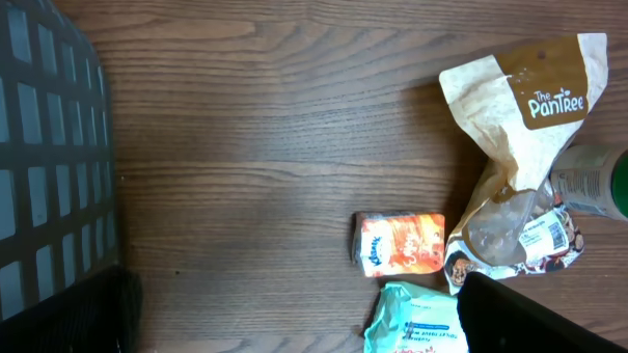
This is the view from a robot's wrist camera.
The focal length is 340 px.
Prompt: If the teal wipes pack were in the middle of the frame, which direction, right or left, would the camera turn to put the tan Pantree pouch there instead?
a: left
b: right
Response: b

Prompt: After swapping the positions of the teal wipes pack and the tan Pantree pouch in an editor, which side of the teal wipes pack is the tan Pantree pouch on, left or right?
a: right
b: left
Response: b

